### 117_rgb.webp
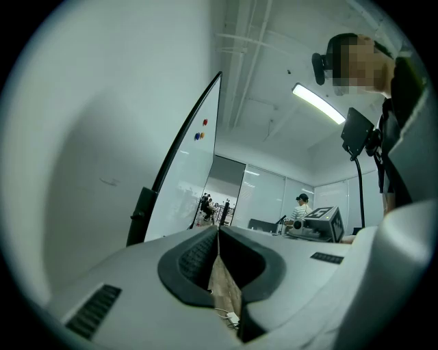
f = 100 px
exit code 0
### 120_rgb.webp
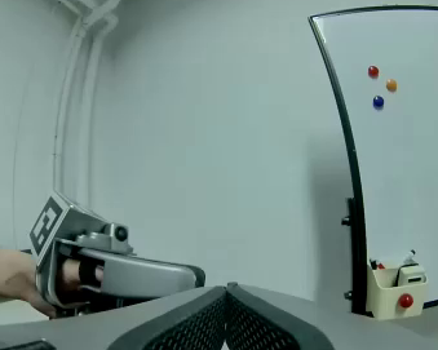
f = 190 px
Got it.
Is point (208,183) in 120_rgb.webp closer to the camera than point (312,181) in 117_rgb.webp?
Yes.
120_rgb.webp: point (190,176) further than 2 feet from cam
Yes.
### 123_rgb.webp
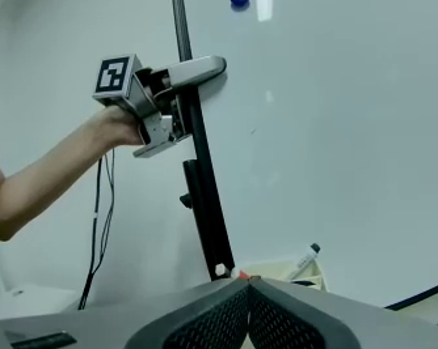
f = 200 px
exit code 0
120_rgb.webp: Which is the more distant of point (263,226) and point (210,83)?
Point (210,83).
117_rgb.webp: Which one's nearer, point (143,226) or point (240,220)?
Point (143,226).
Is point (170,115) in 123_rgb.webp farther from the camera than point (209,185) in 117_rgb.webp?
No.
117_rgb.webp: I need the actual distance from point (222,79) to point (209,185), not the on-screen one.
8.9 feet.
